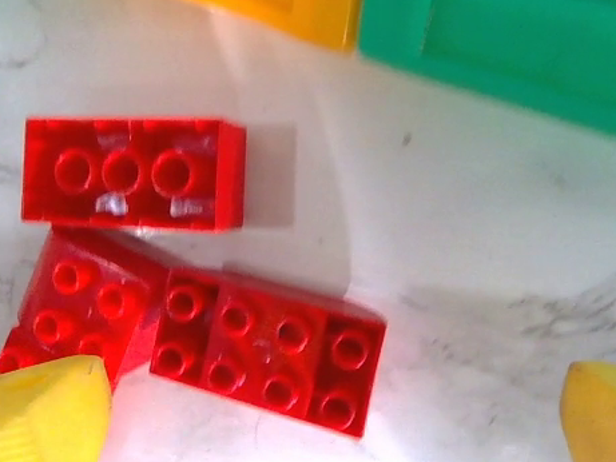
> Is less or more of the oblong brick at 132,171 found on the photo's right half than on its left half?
less
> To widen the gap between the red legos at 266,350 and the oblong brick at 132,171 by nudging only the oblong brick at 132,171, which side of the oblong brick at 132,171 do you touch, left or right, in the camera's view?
right
